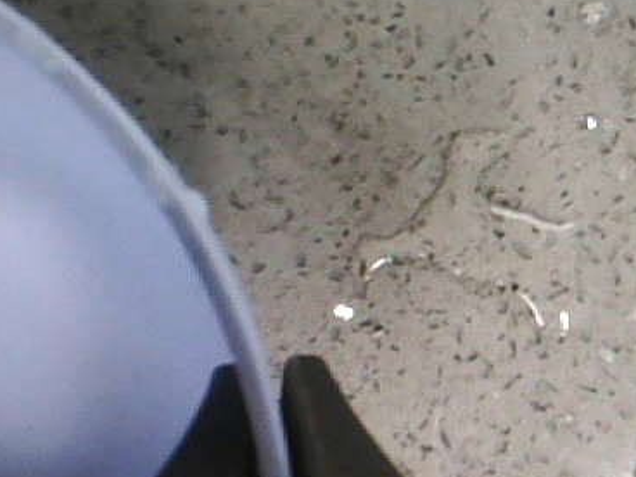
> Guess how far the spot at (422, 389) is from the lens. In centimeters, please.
The z-distance from the camera to the spot at (422, 389) is 17.7 cm.
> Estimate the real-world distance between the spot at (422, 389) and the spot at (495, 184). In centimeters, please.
Taking depth into account, the spot at (422, 389) and the spot at (495, 184) are 4.5 cm apart.
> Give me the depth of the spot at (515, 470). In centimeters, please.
The estimated depth of the spot at (515, 470) from the camera is 17.8 cm.
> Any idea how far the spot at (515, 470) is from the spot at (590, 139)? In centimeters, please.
The spot at (515, 470) and the spot at (590, 139) sit about 6.9 cm from each other.
